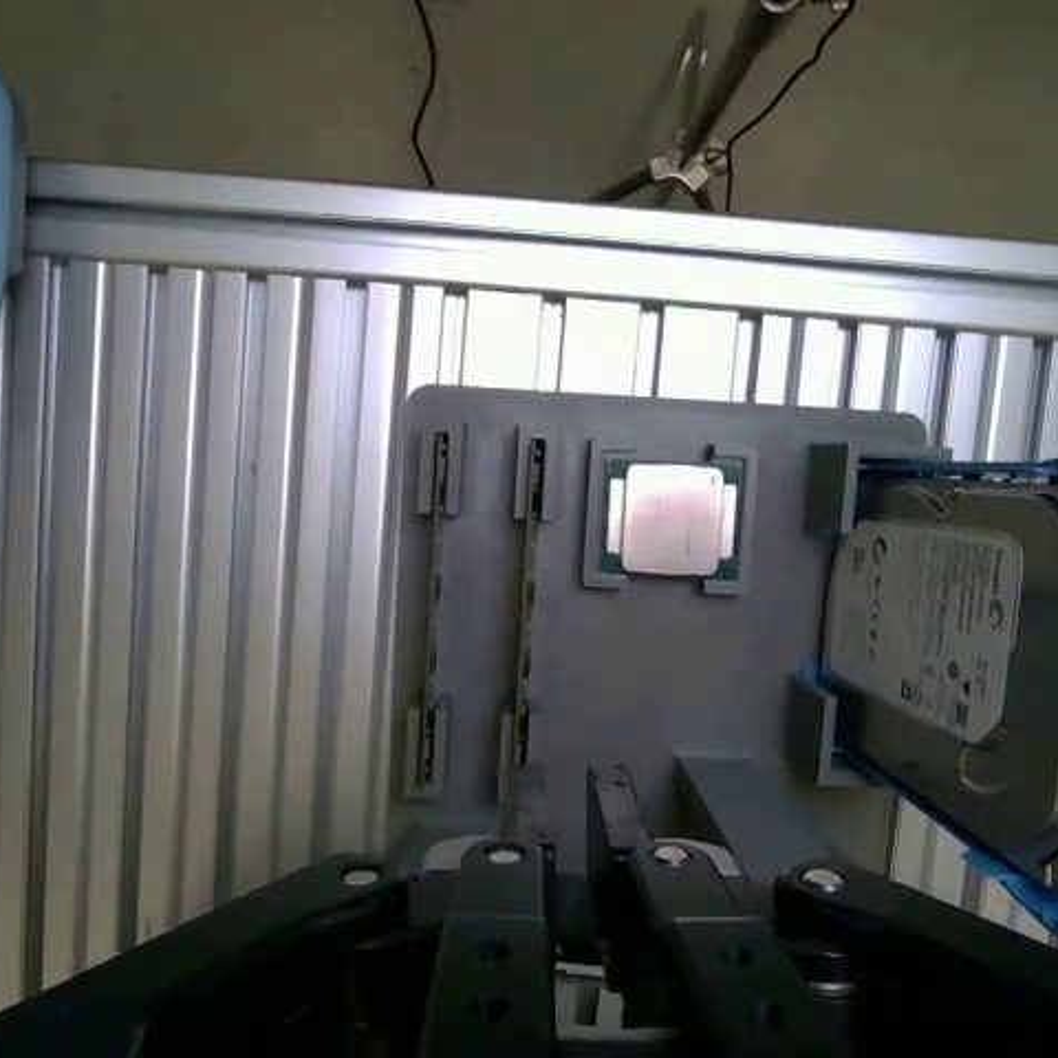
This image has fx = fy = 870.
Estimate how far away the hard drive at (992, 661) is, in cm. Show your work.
Actual size ≈ 10.1 cm
Endpoints: (974, 845), (1010, 483)
Apparent size = √((1010 − 974)² + (845 − 483)²) = 364 px
Depth = focal length × actual size / apparent size = 870 × 10.1 / 364 = 24.1 cm
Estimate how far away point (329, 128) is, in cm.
114.6
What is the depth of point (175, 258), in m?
0.35
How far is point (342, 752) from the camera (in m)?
0.36
